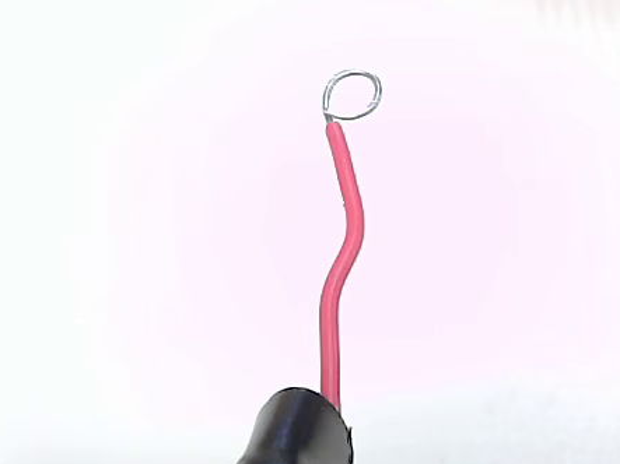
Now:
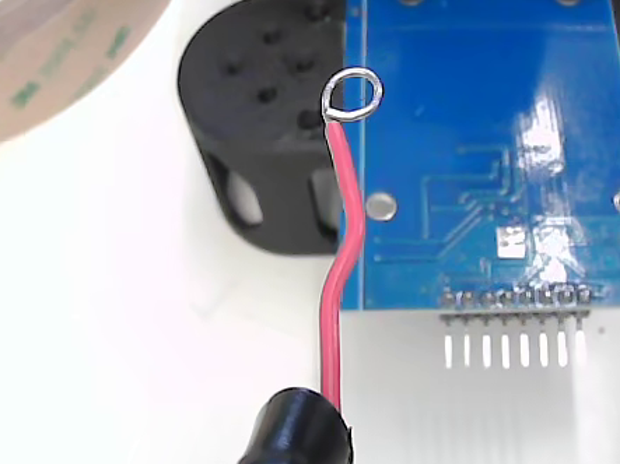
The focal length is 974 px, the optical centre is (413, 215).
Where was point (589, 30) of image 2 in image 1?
out of view
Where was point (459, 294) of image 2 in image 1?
out of view
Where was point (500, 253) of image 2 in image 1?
out of view
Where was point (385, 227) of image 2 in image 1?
out of view
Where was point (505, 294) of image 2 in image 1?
out of view
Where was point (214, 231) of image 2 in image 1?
out of view
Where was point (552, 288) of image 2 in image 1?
out of view
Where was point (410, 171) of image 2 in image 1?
out of view
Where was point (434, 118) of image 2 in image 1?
out of view
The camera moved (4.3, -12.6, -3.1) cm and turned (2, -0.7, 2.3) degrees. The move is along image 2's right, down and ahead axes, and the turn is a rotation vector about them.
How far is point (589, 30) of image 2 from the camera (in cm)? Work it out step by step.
Match in image 1: out of view, so can't triangulate
Depth ~ 31.0 cm
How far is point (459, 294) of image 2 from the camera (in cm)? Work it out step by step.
Match in image 1: out of view, so can't triangulate
Depth ~ 26.3 cm
